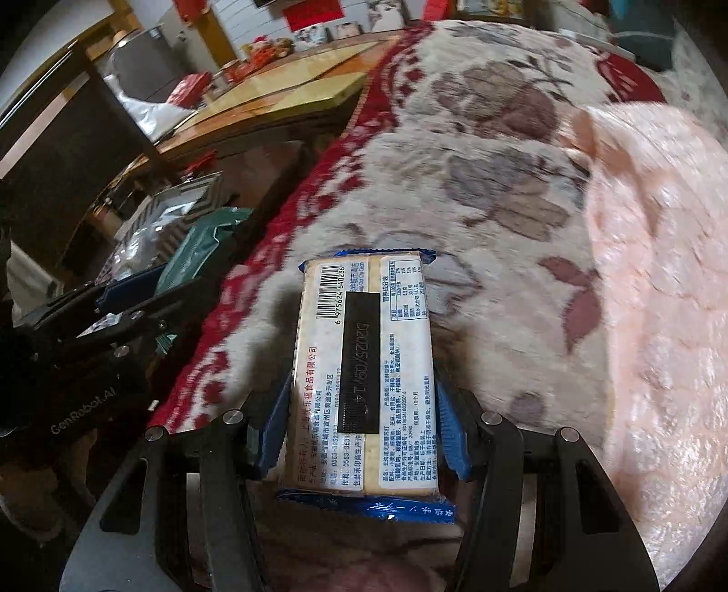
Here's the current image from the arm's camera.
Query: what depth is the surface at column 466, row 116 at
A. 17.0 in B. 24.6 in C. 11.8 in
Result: C
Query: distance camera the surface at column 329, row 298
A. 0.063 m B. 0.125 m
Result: B
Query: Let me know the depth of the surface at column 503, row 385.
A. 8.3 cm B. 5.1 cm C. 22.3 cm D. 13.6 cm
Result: D
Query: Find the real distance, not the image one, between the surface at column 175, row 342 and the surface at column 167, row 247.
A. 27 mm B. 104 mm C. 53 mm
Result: B
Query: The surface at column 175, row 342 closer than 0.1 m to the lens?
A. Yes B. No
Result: B
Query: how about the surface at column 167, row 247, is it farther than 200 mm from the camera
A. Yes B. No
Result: A
